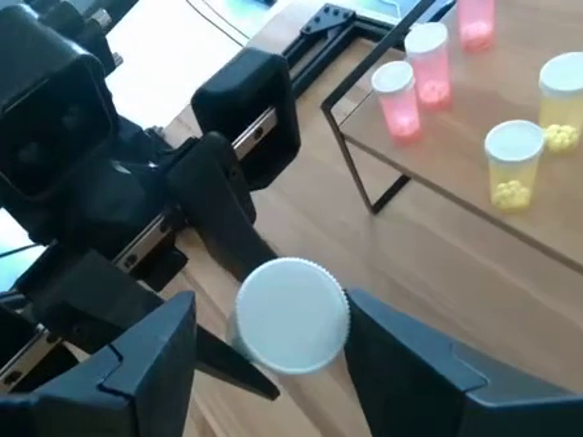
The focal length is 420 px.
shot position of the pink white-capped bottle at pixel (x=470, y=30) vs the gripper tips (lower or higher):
higher
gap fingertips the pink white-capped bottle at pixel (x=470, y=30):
325 millimeters
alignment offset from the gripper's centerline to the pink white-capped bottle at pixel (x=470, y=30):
170 millimeters right, 90 millimeters up
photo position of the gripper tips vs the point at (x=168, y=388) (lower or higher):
higher
